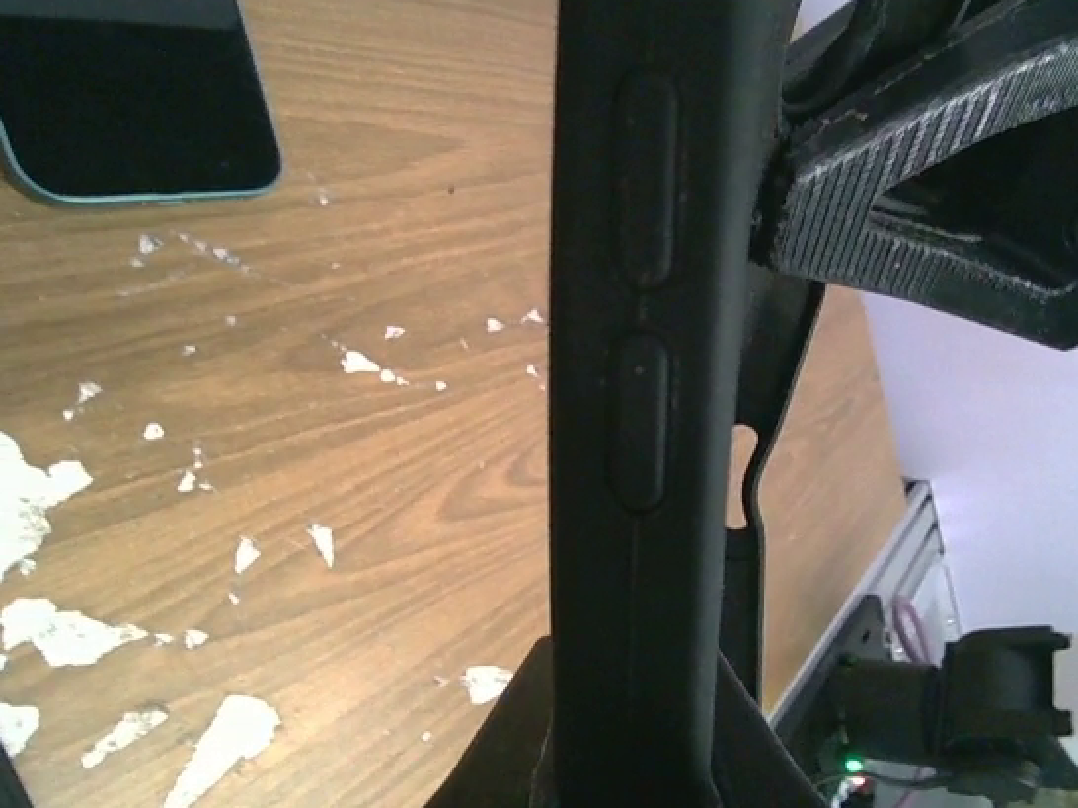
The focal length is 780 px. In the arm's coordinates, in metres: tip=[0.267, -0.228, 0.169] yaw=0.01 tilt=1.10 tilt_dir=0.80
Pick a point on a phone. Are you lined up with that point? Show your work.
Phone: at (125, 80)
Going straight down, the gripper lands at: (103, 644)
Offset right in the image ≈ -0.018 m, ignoring height (the point only appears right of the landing spot because of the viewpoint)
Offset up in the image ≈ 0.142 m
Image right, in the arm's axes = (cos(yaw), sin(yaw)) = (cos(0.01), sin(0.01)) = (1.000, 0.010)
Image up, in the arm's axes = (-sin(yaw), cos(yaw)) = (-0.010, 1.000)
Move = offset right · image right + offset up · image up = -0.018 · (1.000, 0.010) + 0.142 · (-0.010, 1.000) = (-0.019, 0.142) m
Target = tip + move = (0.267, -0.228) + (-0.019, 0.142) = (0.248, -0.086) m
Distance to move = √((-0.019)² + 0.142²) = 0.143 m
Lined up (within 0.02 m)? 0.143 ≥ 0.02, so no
